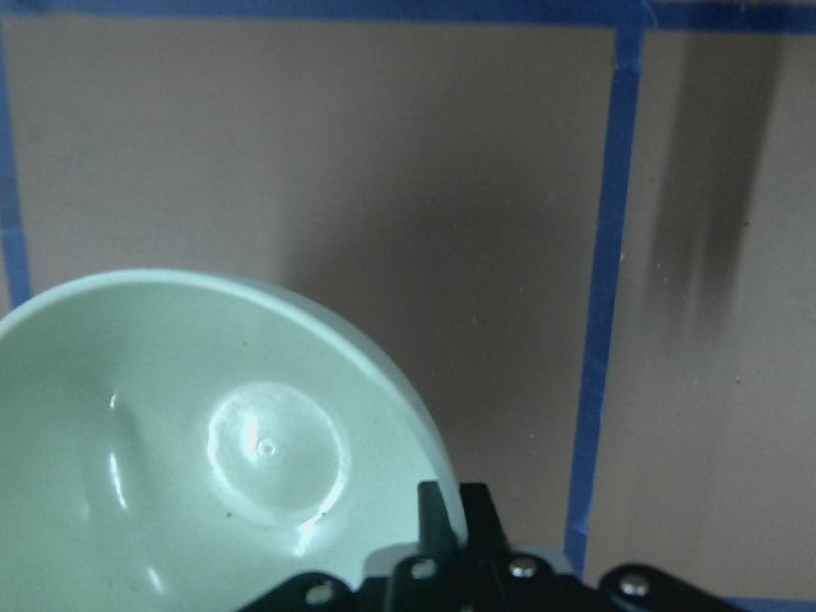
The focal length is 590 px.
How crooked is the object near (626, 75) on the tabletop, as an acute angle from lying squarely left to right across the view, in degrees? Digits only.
88
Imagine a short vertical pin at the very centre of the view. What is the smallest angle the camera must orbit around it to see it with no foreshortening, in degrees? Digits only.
76
